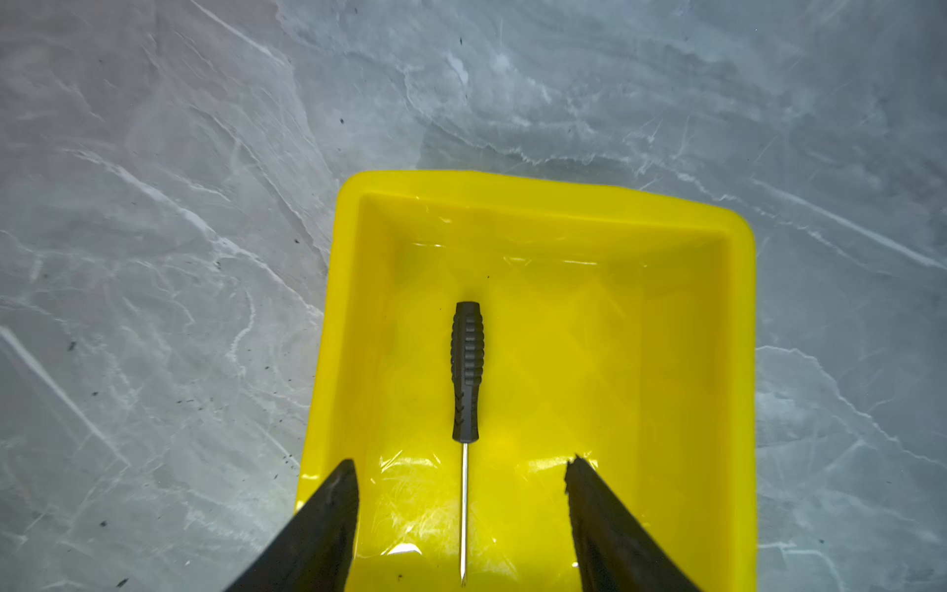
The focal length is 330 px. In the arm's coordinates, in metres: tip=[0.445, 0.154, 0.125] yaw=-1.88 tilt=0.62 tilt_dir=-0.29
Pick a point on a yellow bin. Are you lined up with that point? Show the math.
Yellow bin: pixel (666, 215)
Going straight down, the gripper lands at: (469, 417)
Error right in the image ~ 0.085 m
Error up in the image ~ 0.089 m
Image right, in the arm's axes = (cos(yaw), sin(yaw)) = (cos(-1.88), sin(-1.88)) = (-0.304, -0.953)
Image up, in the arm's axes = (-sin(yaw), cos(yaw)) = (0.953, -0.304)
Move = error right * image right + error up * image up = 0.085 * (-0.304, -0.953) + 0.089 * (0.953, -0.304) = (0.059, -0.108) m
New position = tip + move = (0.445, 0.154) + (0.059, -0.108) = (0.504, 0.046) m
Length of the move = sqrt(0.059**2 + (-0.108)**2) = 0.123 m
Lined up (within 0.02 m)? 0.123 >= 0.02, so no
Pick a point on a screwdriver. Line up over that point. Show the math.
Screwdriver: pixel (466, 369)
Going straight down, the gripper lands at: (469, 417)
Error right in the image ~ -0.002 m
Error up in the image ~ 0.025 m
Image right, in the arm's axes = (cos(yaw), sin(yaw)) = (cos(-1.88), sin(-1.88)) = (-0.304, -0.953)
Image up, in the arm's axes = (-sin(yaw), cos(yaw)) = (0.953, -0.304)
Move = error right * image right + error up * image up = -0.002 * (-0.304, -0.953) + 0.025 * (0.953, -0.304) = (0.024, -0.006) m
New position = tip + move = (0.445, 0.154) + (0.024, -0.006) = (0.469, 0.148) m
Length of the move = sqrt(0.024**2 + (-0.006)**2) = 0.025 m
Lined up already (within 0.02 m)? 0.025 >= 0.02, so no
